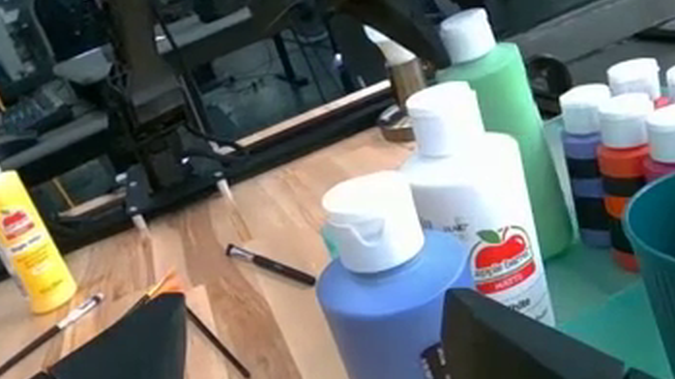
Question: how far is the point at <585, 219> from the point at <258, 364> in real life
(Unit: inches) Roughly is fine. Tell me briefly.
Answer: ~9 in

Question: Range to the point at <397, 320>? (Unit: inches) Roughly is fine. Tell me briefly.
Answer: Close to 7 in.

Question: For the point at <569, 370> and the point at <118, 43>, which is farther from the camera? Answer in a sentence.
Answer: That would be the point at <118, 43>.

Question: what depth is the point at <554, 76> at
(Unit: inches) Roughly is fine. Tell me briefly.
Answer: Roughly 28 in from the viewpoint.

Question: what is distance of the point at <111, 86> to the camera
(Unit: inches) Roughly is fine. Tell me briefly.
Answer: Roughly 26 in.

